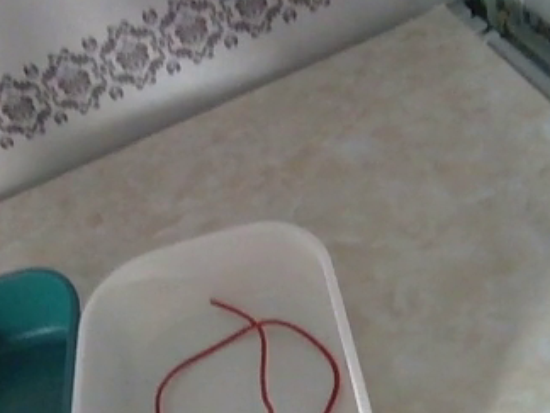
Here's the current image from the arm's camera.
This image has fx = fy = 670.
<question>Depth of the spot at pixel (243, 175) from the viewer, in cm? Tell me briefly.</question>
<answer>Somewhere near 56.4 centimeters.</answer>
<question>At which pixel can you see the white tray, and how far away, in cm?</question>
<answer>(213, 245), 43.8 centimeters</answer>
